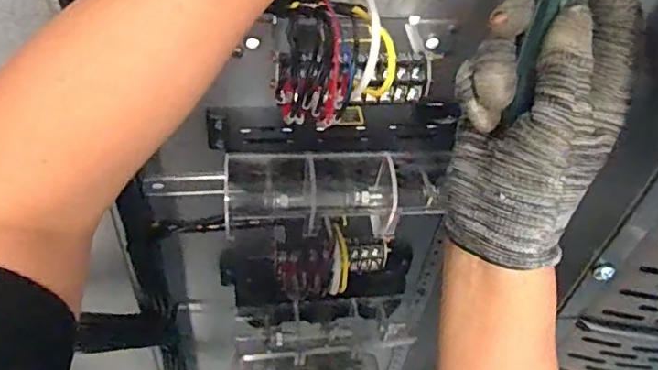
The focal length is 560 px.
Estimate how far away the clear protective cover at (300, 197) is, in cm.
38.7
